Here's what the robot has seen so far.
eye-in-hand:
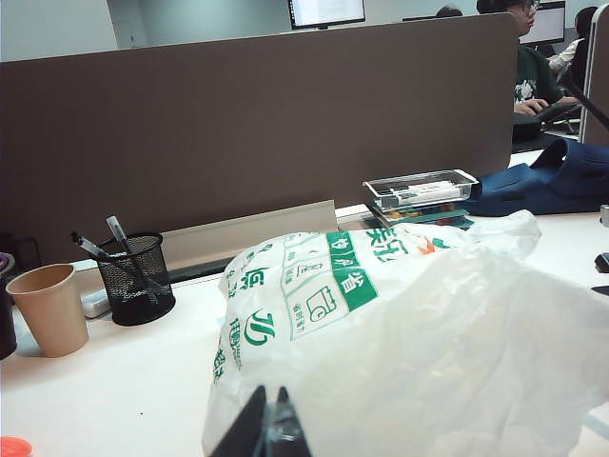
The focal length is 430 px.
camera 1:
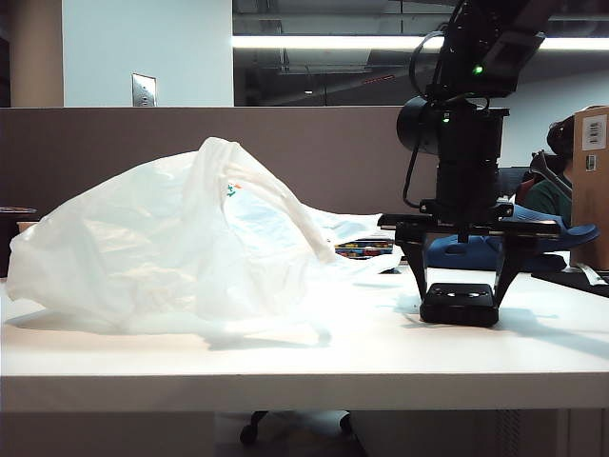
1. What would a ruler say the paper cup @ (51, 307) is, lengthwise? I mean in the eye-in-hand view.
11.0 centimeters.
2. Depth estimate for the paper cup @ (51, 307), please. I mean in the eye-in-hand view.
49.1 centimeters.
